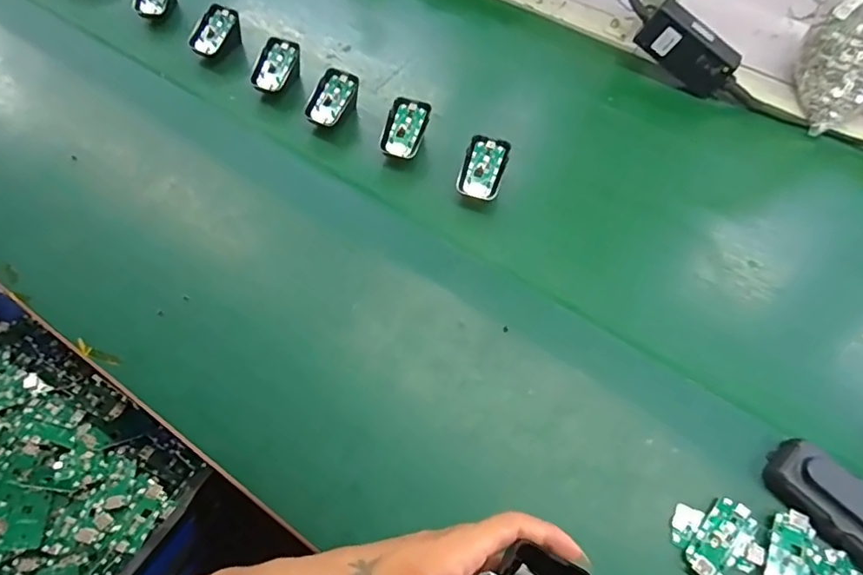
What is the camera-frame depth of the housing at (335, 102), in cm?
60.5
